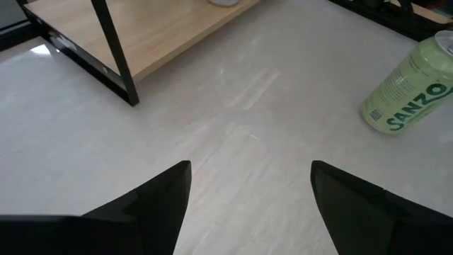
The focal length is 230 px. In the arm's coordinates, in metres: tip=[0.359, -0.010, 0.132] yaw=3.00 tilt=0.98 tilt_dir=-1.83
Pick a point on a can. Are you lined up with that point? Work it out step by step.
Can: pixel (415, 88)
Going straight down, the gripper lands at: (216, 231)
Error right in the picture ≈ 0.203 m
Error up in the picture ≈ 0.129 m
Picture right, in the arm's axes = (cos(yaw), sin(yaw)) = (cos(3.00), sin(3.00)) = (-0.990, 0.141)
Picture up, in the arm's axes = (-sin(yaw), cos(yaw)) = (-0.141, -0.990)
Move = error right × picture right + error up × picture up = 0.203 × (-0.990, 0.141) + 0.129 × (-0.141, -0.990) = (-0.219, -0.099) m
Goal = tip + move = (0.359, -0.010) + (-0.219, -0.099) = (0.140, -0.109) m
Length of the move = √((-0.219)² + (-0.099)²) = 0.240 m
Lined up (within 0.02 m)? 0.240 ≥ 0.02, so no
